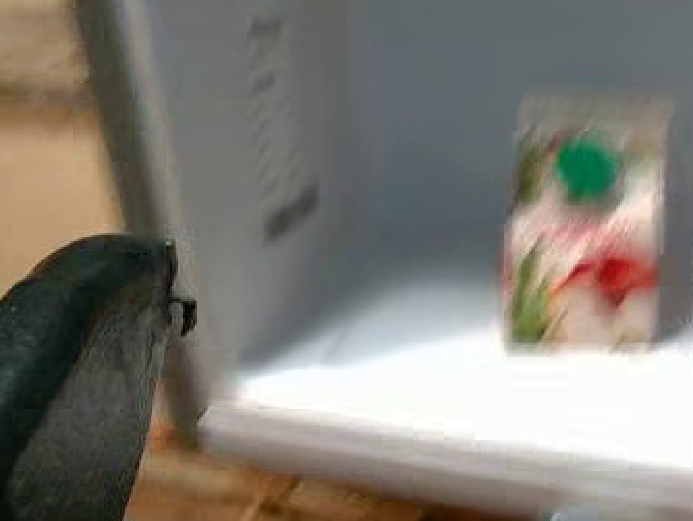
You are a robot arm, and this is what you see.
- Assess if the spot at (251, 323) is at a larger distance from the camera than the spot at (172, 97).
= Yes.
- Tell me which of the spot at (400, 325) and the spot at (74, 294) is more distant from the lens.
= spot at (400, 325)
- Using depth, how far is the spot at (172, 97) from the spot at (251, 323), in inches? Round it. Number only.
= 5
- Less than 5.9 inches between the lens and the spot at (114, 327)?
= Yes.
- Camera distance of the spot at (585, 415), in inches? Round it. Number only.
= 13
